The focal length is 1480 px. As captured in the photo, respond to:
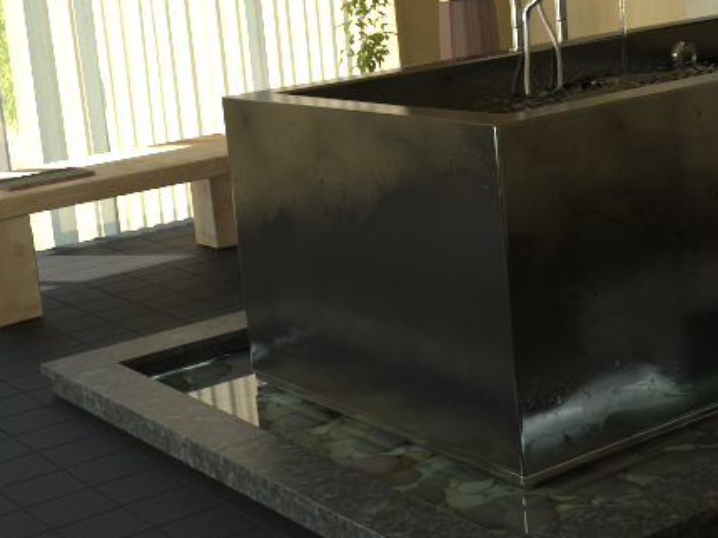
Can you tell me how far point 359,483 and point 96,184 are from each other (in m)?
2.15

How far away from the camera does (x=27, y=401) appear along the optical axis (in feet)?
12.8

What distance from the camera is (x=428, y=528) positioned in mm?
2658

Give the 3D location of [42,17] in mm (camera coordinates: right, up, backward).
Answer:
(-1179, 939, -5528)

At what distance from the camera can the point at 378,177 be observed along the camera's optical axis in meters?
3.13

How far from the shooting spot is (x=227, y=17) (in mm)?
5942

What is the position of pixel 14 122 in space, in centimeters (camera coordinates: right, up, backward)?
(-134, 57, -577)

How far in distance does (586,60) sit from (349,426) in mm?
1382

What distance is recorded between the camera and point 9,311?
4662 millimetres

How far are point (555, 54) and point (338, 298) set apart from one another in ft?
3.77

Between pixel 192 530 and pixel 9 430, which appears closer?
pixel 192 530

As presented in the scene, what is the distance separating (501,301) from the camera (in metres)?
2.87

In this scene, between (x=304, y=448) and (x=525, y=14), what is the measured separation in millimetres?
1515

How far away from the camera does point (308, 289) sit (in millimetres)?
3480

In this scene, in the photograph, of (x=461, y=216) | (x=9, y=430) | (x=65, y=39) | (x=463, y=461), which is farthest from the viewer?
(x=65, y=39)

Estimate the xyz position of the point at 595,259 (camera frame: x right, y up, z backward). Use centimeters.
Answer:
(47, 2, -296)

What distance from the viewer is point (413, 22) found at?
6514 millimetres

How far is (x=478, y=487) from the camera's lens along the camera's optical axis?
2996 mm

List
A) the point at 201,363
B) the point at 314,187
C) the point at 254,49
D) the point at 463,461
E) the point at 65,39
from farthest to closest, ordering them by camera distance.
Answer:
the point at 254,49, the point at 65,39, the point at 201,363, the point at 314,187, the point at 463,461

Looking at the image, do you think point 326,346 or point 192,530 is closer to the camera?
point 192,530

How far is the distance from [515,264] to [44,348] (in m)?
1.98

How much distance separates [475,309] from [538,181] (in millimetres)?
294

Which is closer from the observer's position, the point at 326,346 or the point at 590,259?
the point at 590,259
